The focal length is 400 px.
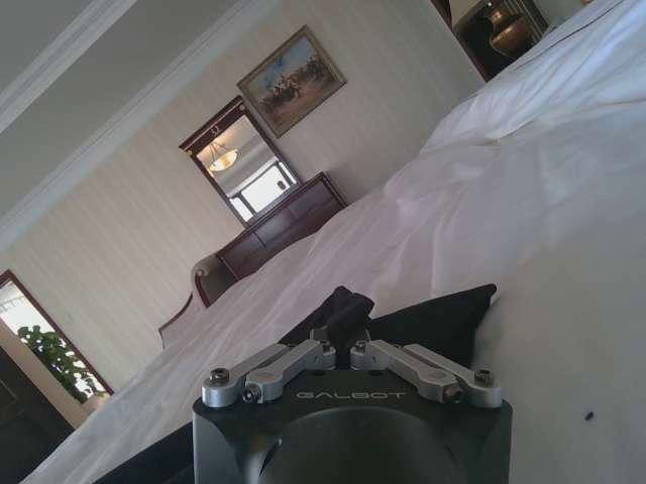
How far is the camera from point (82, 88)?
9.724ft

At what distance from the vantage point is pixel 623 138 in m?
0.33

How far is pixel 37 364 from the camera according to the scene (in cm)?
456.4

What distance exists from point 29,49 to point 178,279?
2197 millimetres

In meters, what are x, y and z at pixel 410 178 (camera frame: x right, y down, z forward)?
(0.211, -0.152, 0.909)

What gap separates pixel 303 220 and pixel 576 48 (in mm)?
2758

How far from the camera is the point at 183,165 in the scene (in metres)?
3.73

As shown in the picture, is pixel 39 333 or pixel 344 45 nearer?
pixel 344 45

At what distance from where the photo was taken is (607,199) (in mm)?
271

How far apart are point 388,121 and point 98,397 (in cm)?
448.4

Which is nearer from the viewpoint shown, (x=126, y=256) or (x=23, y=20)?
(x=23, y=20)

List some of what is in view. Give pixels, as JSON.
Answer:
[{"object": "cloth", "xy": [434, 314]}]

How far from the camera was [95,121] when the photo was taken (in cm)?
346.7

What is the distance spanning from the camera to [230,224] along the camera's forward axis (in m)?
3.79

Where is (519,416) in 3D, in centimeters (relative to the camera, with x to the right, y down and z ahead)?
(9.0, 7.8, 17.7)

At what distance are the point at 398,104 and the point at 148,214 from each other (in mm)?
2564

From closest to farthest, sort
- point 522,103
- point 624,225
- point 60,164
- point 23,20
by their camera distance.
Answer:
point 624,225 < point 522,103 < point 23,20 < point 60,164

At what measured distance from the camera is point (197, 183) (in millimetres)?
3751
